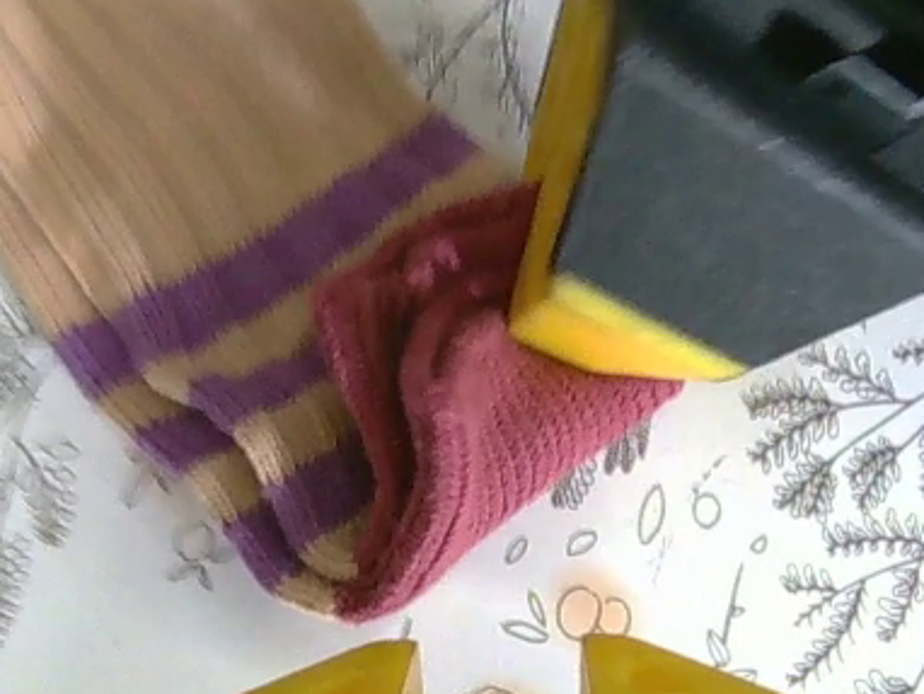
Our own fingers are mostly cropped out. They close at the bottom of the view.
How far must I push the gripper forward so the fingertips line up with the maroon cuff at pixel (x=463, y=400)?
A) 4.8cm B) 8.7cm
A
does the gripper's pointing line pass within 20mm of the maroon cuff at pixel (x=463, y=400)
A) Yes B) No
A
